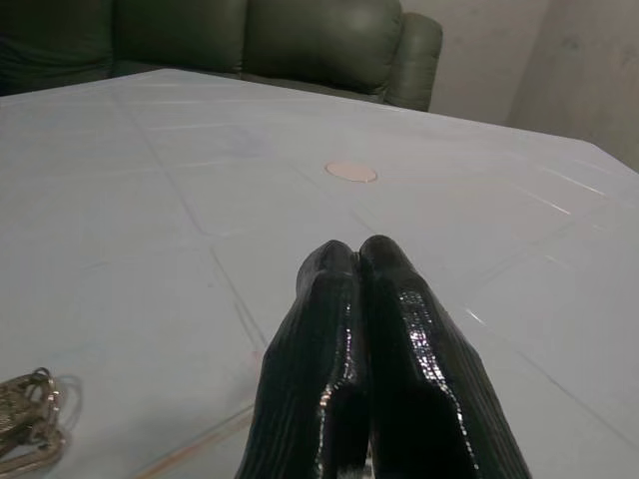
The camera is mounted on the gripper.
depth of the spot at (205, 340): 16.4 cm
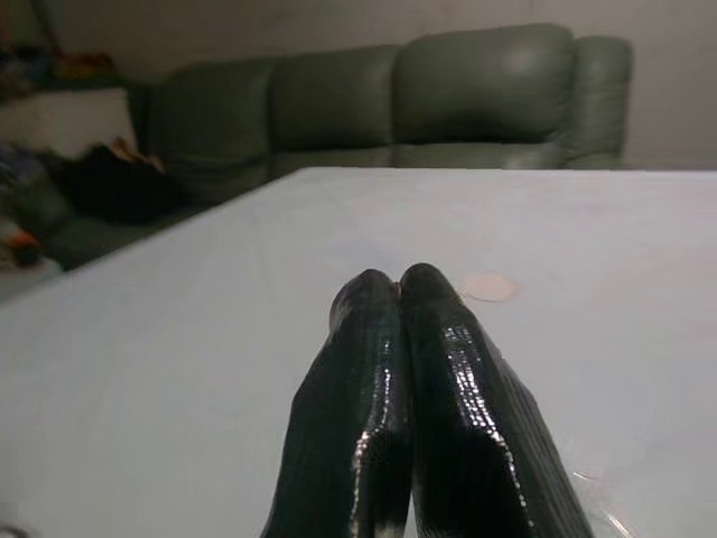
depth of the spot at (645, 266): 35.8 cm
